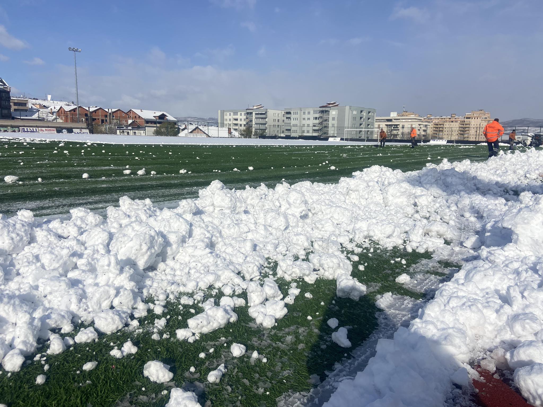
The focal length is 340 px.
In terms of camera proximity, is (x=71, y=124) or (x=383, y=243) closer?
(x=383, y=243)

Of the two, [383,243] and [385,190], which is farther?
[385,190]

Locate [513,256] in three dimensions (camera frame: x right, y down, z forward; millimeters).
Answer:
(2167, 470, 3064)

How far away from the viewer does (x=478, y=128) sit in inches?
2719

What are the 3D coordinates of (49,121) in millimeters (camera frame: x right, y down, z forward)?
(-31647, -11671, 48938)

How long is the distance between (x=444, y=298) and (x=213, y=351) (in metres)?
1.64

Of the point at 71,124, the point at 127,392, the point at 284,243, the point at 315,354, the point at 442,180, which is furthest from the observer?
the point at 71,124

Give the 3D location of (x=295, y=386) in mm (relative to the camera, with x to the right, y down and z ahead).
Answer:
(129, 987, 1843)

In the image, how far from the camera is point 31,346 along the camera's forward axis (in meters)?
1.94

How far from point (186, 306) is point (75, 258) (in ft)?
3.28

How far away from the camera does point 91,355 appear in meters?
1.94

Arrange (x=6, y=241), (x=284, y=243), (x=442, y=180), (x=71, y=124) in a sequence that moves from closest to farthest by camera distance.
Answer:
(x=6, y=241), (x=284, y=243), (x=442, y=180), (x=71, y=124)

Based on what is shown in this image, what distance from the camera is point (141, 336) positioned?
7.02 ft

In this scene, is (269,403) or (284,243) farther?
(284,243)

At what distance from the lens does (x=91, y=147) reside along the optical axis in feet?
51.4

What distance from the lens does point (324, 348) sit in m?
2.16

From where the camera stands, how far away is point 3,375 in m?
1.76

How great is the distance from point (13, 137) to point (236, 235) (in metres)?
25.5

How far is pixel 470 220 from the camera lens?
515cm

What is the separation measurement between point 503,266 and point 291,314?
1862mm

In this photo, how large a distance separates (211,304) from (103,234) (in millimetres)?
1229

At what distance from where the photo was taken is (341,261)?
10.5ft

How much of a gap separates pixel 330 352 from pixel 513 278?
1585 millimetres
